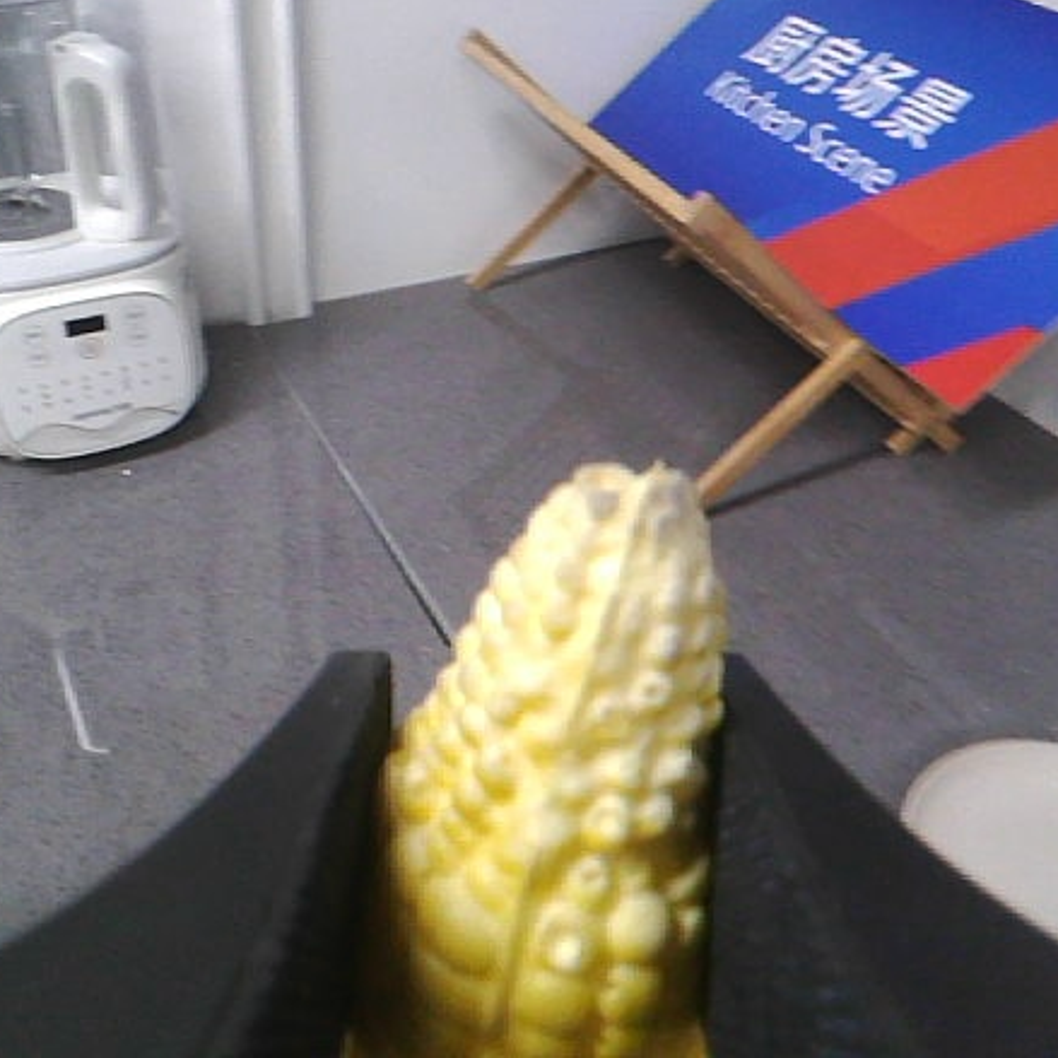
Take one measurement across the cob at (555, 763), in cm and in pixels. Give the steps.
Actual size: about 2.5 cm
Opposite edges: (392, 755), (705, 771)
Size in the image = sqrt((705 - 392)^2 + (771 - 755)^2) = 313 px
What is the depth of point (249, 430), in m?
1.015
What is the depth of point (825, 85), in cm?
104.1
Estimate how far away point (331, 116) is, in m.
1.102
